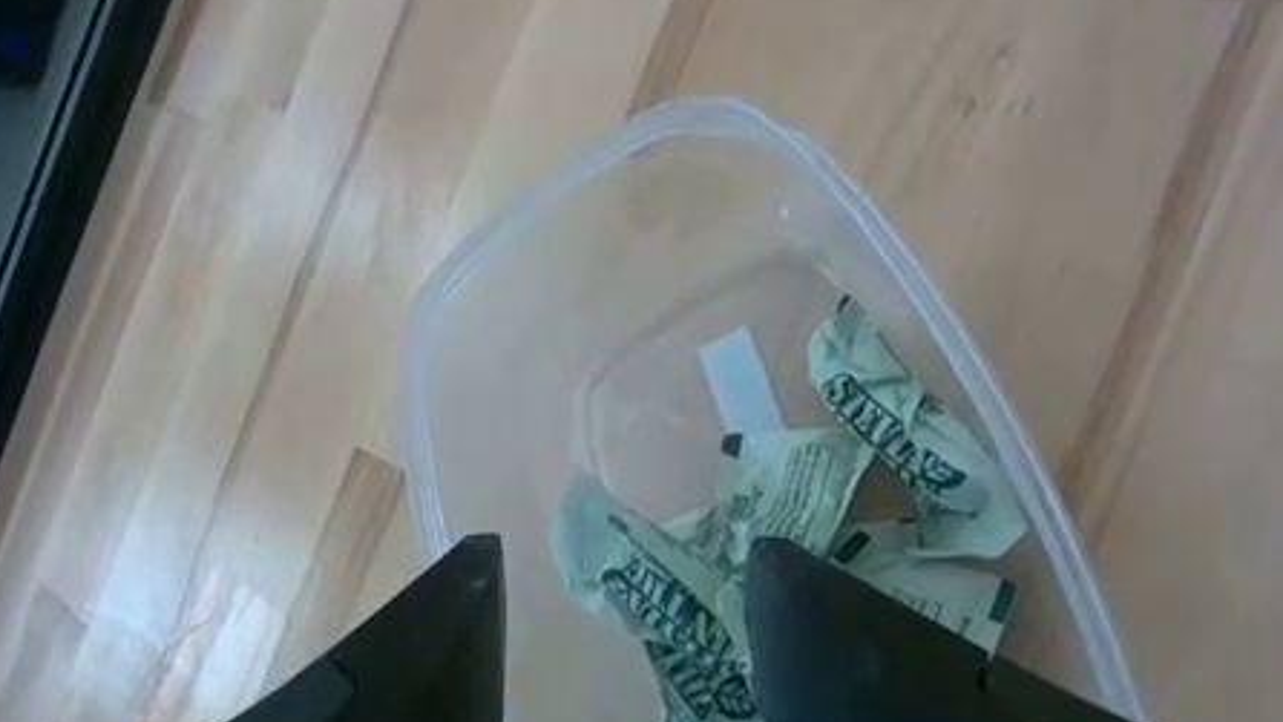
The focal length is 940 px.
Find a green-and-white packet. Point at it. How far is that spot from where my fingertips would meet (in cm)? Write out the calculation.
Where the fingertips would meet: at (629, 577), depth ≈ 11.0 cm
Green-and-white packet: at (973, 524), depth ≈ 14.9 cm
Forward = object depth − fingertip depth = 14.9 − 11.0 = 3.9 cm
Right of the fingertips ≈ 5.9 cm
Down from the fingertips ≈ -0.1 cm
Straight-line distance = √(forward² + right² + down²) = √(3.9² + 5.9² + (-0.1)²) = 7.1 cm
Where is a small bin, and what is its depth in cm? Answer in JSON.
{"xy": [697, 234], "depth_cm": 20.6}
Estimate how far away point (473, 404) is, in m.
0.233
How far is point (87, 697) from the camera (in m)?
0.302
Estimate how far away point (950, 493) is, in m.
0.150
